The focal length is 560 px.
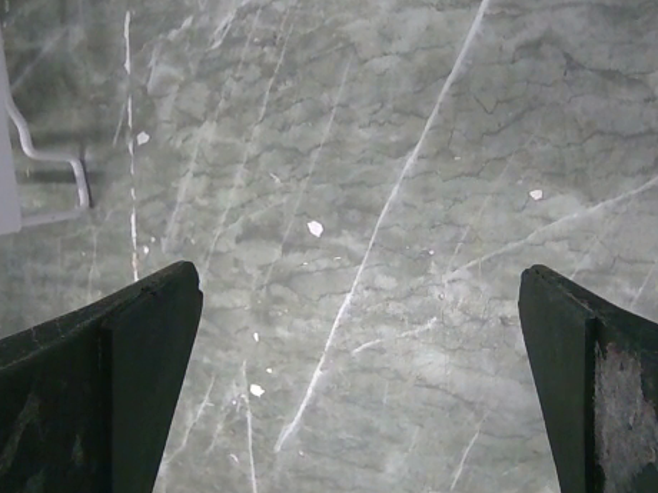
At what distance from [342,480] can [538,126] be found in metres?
0.188

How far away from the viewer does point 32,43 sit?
329 millimetres

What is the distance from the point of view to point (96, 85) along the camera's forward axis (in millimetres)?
308

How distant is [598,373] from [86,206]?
0.997 ft

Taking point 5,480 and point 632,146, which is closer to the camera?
point 5,480

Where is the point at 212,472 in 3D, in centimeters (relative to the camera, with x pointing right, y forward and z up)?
(-6.3, 32.4, -12.4)

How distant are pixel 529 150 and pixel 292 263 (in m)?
0.119

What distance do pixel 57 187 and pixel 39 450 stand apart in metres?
0.294

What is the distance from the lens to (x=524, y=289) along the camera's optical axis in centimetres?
14.4

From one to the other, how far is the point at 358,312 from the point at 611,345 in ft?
0.535

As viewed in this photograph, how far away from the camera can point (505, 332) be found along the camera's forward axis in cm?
21.5

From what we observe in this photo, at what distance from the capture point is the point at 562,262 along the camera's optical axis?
7.79 inches

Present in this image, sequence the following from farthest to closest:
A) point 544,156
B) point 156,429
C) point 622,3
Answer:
point 544,156
point 622,3
point 156,429

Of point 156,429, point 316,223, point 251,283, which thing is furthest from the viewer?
point 251,283

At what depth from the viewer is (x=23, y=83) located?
1.118 feet

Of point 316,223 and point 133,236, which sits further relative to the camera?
point 133,236

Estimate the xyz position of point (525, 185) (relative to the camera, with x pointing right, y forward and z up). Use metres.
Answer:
(0.072, 0.199, 0.022)

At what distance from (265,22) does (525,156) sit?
0.128 m

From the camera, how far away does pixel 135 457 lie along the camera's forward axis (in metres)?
0.115

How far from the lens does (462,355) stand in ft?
0.746

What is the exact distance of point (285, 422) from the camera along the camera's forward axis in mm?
287

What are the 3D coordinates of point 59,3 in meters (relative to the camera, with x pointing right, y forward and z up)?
(-0.147, 0.311, 0.133)

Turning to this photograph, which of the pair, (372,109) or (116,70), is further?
(116,70)
